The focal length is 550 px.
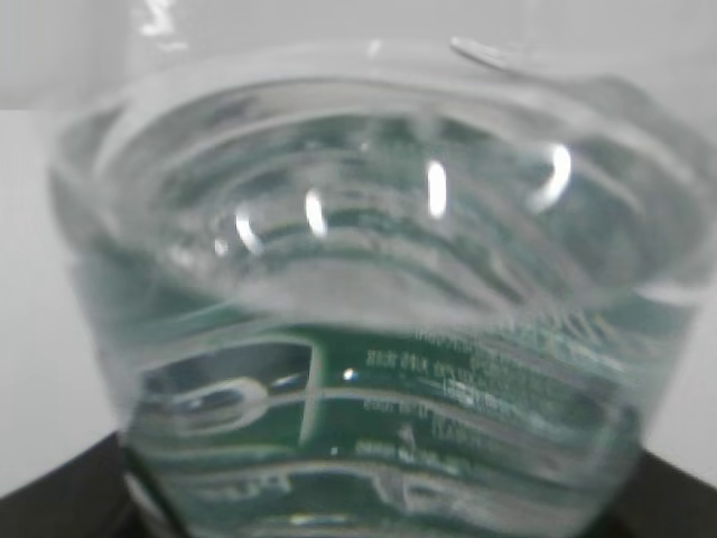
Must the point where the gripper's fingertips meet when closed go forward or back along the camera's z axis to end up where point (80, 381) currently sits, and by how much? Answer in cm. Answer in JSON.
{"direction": "forward", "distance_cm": 3.2}

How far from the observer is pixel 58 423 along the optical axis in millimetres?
139

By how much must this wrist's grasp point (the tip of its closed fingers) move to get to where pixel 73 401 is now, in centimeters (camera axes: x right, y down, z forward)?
(-7.4, 1.5, 2.4)

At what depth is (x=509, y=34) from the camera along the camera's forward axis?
0.32 metres

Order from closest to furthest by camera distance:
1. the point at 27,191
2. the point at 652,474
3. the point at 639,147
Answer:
the point at 652,474 < the point at 27,191 < the point at 639,147

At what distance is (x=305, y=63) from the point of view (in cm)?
32.2

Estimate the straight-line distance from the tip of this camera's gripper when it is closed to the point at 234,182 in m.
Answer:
0.16

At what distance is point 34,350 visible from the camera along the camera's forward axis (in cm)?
16.2

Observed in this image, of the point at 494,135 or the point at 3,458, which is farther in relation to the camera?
the point at 494,135

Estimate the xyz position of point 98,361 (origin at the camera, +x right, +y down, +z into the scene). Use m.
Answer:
(-0.076, 0.033, 0.160)

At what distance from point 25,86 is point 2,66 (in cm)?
1.6

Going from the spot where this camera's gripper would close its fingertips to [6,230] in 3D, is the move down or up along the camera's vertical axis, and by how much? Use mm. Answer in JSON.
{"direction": "up", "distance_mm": 32}

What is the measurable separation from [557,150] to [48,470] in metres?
0.26

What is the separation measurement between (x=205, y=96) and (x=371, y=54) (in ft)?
0.33

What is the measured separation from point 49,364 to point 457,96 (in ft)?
0.86

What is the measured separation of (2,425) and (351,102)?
239 mm

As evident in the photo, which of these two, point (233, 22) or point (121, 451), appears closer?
point (121, 451)

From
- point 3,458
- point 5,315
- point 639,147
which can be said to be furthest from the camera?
point 639,147

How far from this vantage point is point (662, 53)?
0.33 meters

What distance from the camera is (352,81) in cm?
33.0

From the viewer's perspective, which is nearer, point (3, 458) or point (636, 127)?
point (3, 458)

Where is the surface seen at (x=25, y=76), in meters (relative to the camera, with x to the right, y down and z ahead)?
(-0.191, -0.098, 0.315)

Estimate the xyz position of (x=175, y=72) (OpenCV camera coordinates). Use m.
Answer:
(-0.106, -0.100, 0.315)

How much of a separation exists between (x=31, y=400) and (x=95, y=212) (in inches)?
3.68

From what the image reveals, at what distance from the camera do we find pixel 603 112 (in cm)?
32.8

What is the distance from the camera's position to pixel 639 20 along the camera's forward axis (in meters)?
0.32

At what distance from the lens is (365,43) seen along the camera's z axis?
1.050 ft
